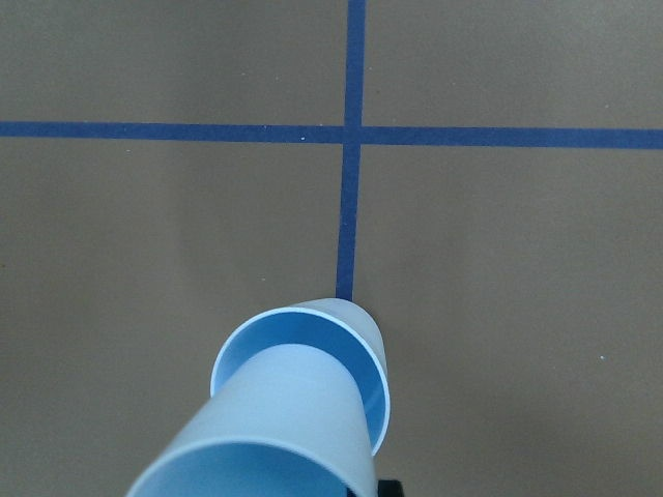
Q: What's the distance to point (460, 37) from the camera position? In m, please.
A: 0.255
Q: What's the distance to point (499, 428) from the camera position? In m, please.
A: 0.265
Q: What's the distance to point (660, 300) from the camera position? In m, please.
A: 0.245
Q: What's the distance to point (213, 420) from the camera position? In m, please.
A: 0.127
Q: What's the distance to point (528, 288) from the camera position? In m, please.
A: 0.257
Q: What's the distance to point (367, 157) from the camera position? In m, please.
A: 0.269
